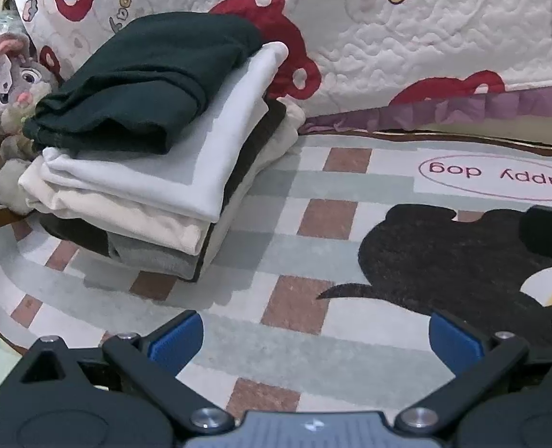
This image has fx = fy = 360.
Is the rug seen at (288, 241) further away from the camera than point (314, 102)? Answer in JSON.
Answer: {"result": false}
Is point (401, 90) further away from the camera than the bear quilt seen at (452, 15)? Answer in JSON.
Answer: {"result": true}
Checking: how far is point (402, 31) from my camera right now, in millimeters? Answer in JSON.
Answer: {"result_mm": 466}
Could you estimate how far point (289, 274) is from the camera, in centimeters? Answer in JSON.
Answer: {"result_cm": 42.4}
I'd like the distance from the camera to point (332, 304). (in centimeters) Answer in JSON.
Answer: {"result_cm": 38.3}
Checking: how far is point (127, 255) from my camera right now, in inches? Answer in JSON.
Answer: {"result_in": 14.7}
